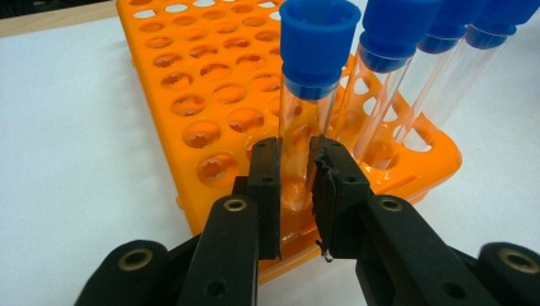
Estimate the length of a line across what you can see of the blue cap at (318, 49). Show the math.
Real size ≈ 1.3 cm
Edges: (280, 49), (349, 49)
Size in the image = 349 − 280 = 69 px
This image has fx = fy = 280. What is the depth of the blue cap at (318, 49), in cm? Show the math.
Depth = focal length × real size ÷ size in the image = 280 × 1.3 ÷ 69 = 5.3 cm
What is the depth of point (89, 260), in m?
0.141
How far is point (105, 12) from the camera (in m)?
0.348
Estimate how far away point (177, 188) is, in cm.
11.6
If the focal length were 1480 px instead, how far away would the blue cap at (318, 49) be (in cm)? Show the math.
Depth = focal length × real size ÷ size in the image = 1480 × 1.3 ÷ 69 = 27.9 cm
